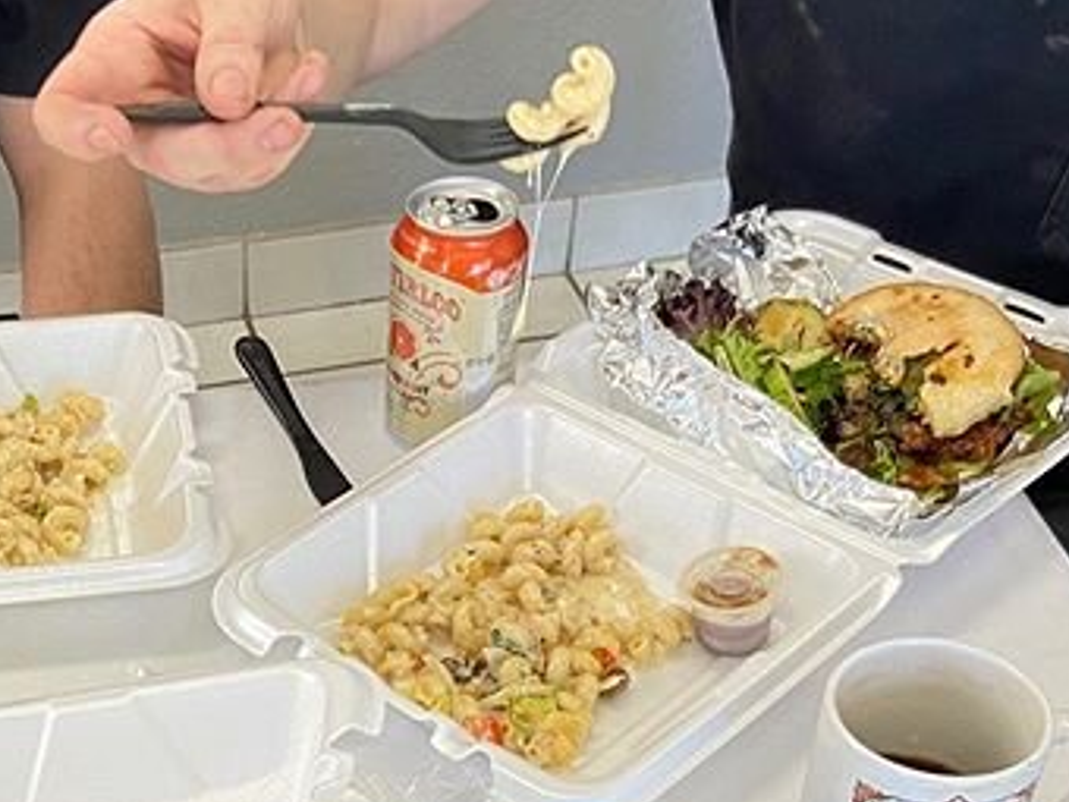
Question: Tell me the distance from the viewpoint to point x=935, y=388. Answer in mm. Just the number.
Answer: 1189

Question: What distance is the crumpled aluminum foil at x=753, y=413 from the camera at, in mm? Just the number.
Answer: 1192

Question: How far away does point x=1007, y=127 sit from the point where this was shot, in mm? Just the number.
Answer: 1290

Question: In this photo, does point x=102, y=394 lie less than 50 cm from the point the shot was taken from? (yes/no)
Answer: No

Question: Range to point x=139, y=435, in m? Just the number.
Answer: 1.247

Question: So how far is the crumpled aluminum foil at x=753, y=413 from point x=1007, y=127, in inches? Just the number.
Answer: 8.4

